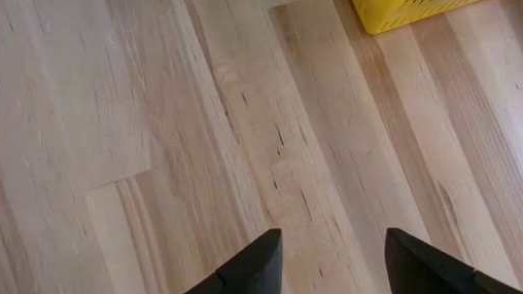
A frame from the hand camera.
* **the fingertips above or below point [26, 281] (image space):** above
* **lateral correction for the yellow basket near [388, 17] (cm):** right 3.7
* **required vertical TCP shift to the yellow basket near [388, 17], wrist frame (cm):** up 7.9
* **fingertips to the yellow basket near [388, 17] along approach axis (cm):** 12.3
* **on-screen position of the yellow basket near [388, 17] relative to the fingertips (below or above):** above
